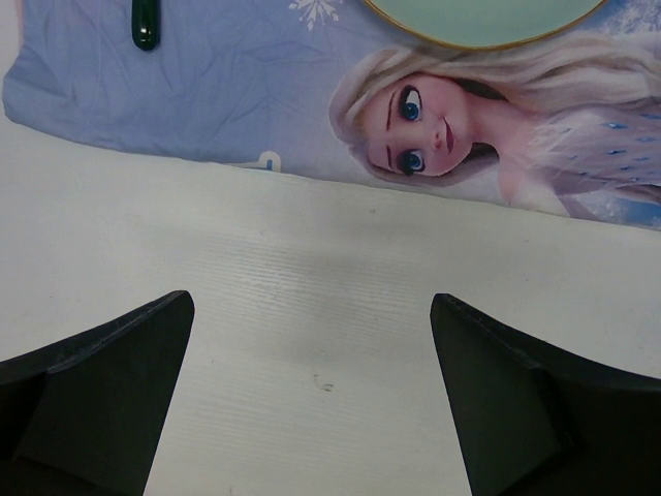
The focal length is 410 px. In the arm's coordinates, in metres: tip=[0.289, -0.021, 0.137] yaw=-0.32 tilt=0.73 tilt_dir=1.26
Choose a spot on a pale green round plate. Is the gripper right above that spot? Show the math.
Pale green round plate: pixel (469, 25)
Spot straight below the gripper: (320, 251)
Offset right in the picture ≈ 0.086 m
Offset up in the picture ≈ 0.135 m
Picture right, in the arm's axes = (cos(yaw), sin(yaw)) = (cos(-0.32), sin(-0.32)) = (0.949, -0.315)
Picture up, in the arm's axes = (-sin(yaw), cos(yaw)) = (0.315, 0.949)
Move = offset right × picture right + offset up × picture up = 0.086 × (0.949, -0.315) + 0.135 × (0.315, 0.949) = (0.124, 0.101) m
New position = tip + move = (0.289, -0.021) + (0.124, 0.101) = (0.413, 0.080) m
Length of the move = √(0.124² + 0.101²) = 0.160 m
Lined up (within 0.02 m)? 0.160 ≥ 0.02, so no
